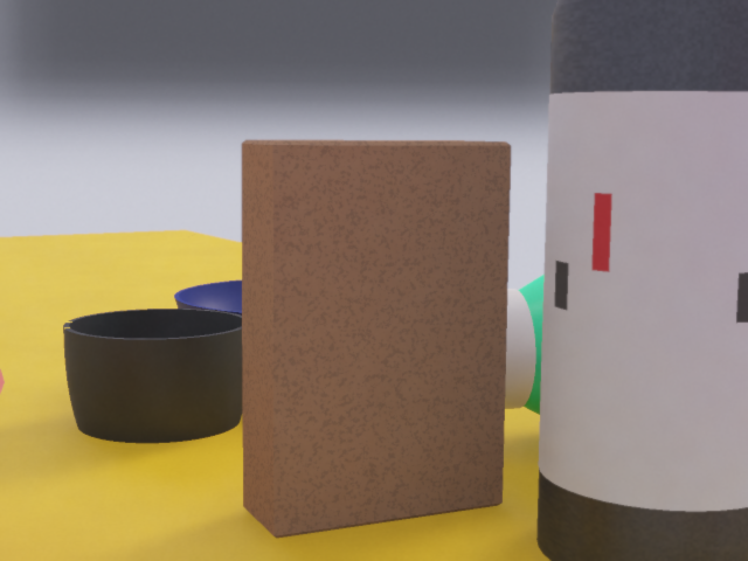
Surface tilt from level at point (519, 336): 67 deg
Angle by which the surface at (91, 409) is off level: 80 deg
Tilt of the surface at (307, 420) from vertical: 0 deg
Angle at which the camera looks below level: 8 deg
